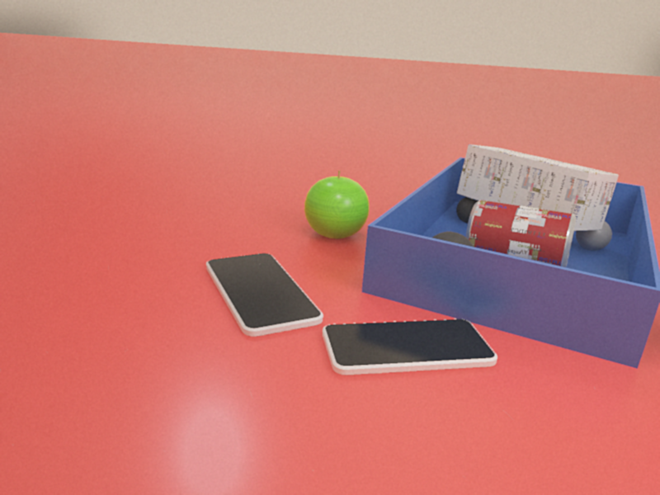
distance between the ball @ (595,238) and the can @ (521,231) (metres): 0.160
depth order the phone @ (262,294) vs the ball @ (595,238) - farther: ball
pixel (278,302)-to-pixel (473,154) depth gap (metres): 0.226
